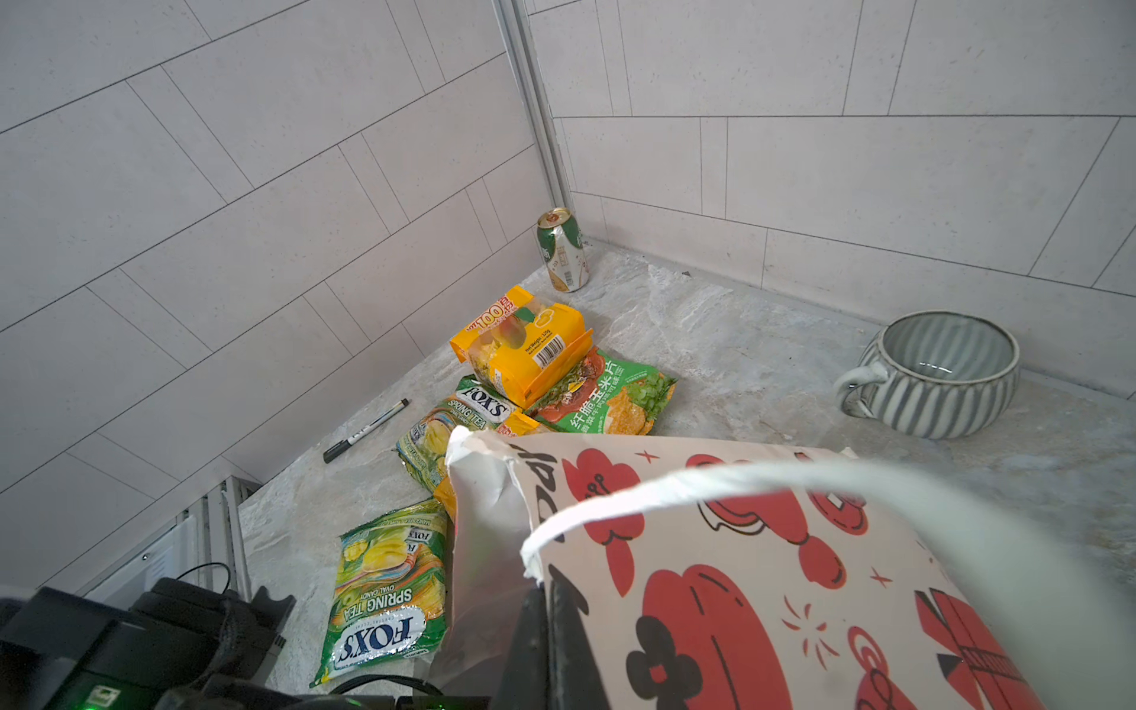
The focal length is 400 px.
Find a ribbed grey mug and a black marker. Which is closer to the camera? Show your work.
Ribbed grey mug: at (932, 380), depth ≈ 31.4 cm
Black marker: at (341, 447), depth ≈ 59.3 cm
Compare the depths: 31.4 < 59.3
Closer: ribbed grey mug
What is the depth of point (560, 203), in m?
0.789
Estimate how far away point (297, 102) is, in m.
0.517
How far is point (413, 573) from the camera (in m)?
0.407
